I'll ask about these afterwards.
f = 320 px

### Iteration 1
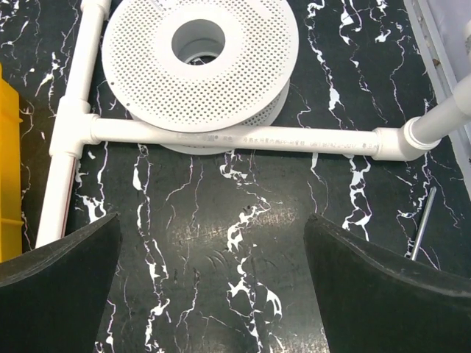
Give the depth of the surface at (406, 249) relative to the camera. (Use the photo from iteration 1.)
33.1 cm
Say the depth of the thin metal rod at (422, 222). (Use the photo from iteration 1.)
33.4 cm

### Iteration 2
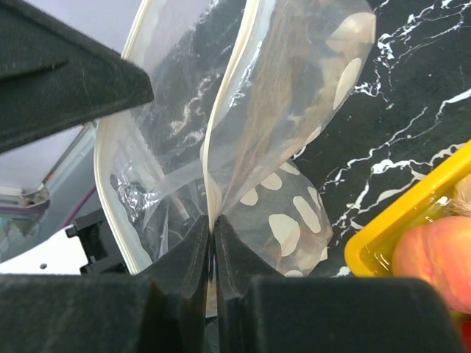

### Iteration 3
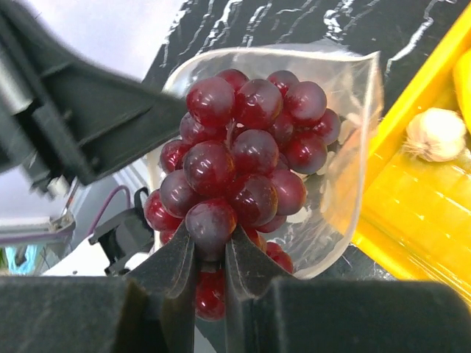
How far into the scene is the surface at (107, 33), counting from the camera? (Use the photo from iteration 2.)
48.0 cm
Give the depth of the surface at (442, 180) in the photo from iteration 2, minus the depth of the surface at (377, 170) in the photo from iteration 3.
-7.8 cm

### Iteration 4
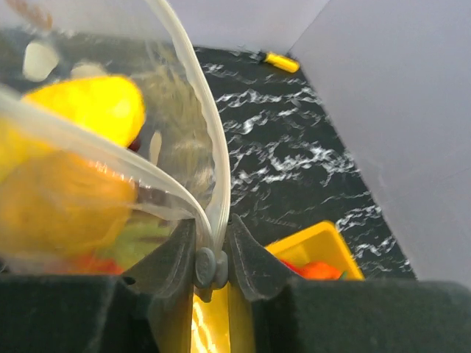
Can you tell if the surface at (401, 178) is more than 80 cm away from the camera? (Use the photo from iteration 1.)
no
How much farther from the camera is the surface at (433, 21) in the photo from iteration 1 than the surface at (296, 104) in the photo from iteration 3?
25.5 cm
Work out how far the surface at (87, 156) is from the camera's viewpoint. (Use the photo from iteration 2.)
56.2 cm
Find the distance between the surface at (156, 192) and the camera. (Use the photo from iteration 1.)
35.1 cm
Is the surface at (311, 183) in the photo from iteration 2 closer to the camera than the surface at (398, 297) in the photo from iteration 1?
no
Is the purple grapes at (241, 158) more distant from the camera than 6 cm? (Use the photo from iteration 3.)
yes
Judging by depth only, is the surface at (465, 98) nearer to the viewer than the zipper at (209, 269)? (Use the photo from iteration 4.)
no
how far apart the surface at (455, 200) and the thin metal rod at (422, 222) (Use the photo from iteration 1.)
4.6 cm
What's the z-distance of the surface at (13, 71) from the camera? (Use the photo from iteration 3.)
13.8 cm
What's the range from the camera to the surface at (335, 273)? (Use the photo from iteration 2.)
33.1 cm
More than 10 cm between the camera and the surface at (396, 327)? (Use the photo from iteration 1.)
no
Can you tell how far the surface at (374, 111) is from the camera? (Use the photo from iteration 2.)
34.3 cm
